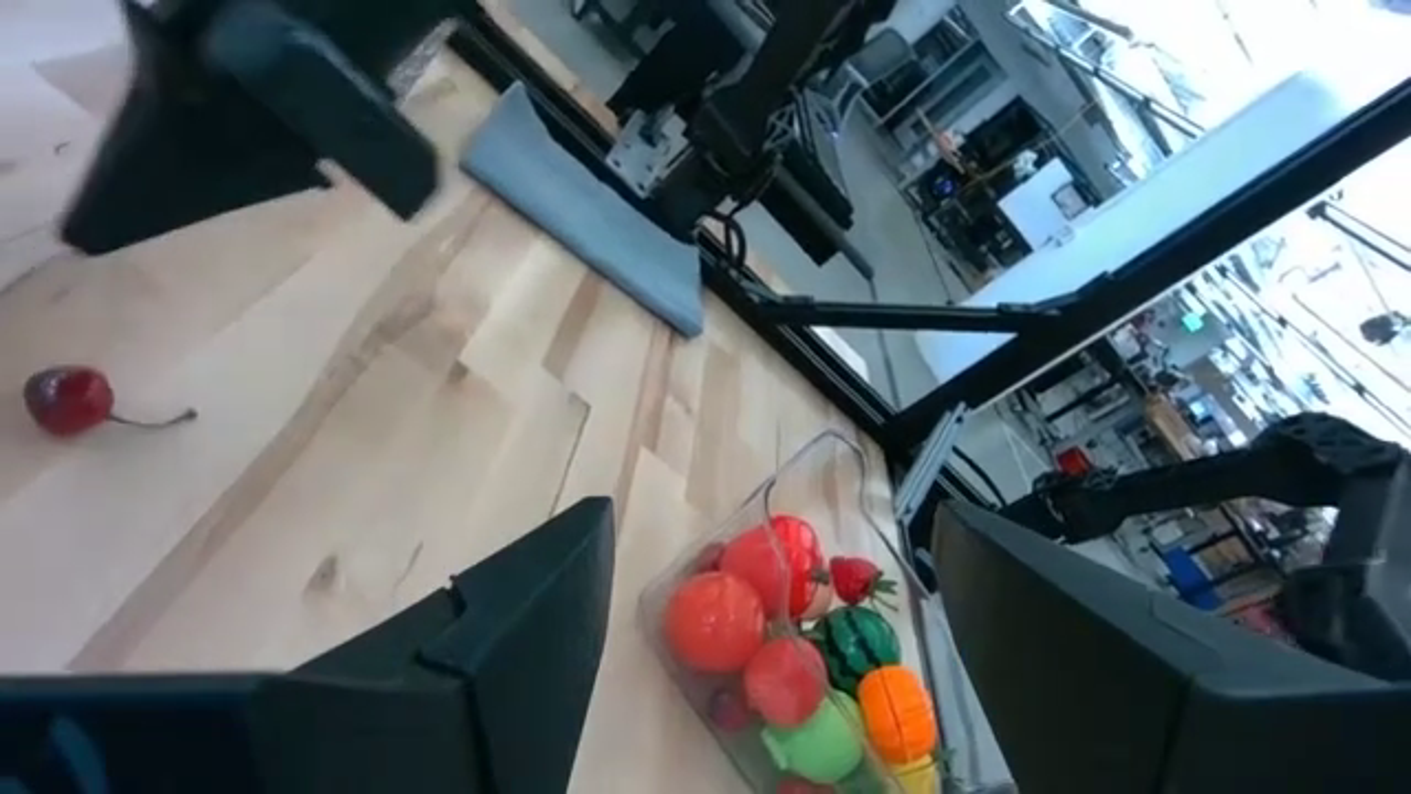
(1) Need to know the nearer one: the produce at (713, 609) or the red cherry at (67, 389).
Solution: the red cherry
